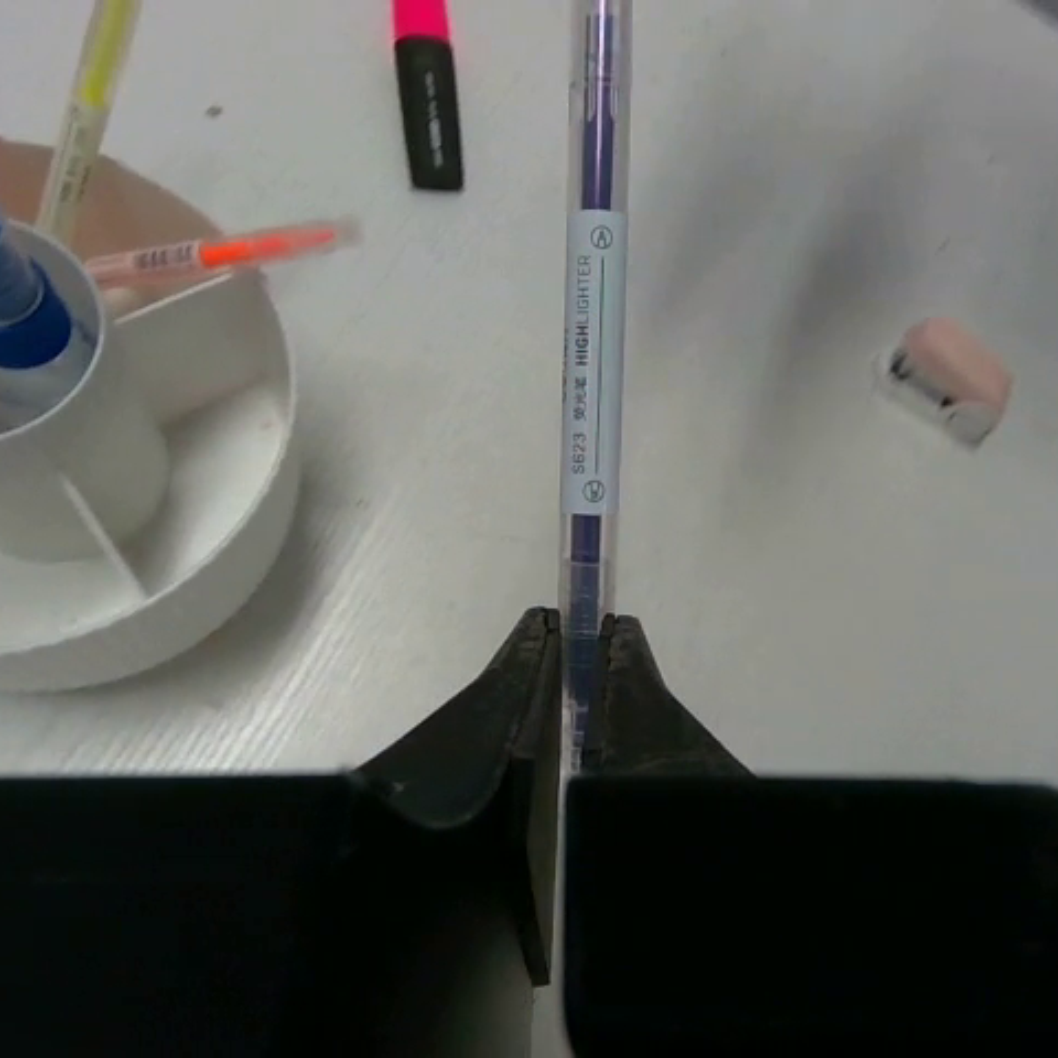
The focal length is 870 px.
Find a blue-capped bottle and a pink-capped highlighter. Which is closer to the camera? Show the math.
Blue-capped bottle: at (31, 351), depth ≈ 19.8 cm
Pink-capped highlighter: at (424, 60), depth ≈ 39.1 cm
Depths: 19.8 < 39.1
Answer: blue-capped bottle
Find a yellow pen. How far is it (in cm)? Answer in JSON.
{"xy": [82, 120], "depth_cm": 23.3}
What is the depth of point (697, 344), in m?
0.41
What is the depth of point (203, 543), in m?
0.29
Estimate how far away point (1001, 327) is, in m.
0.47
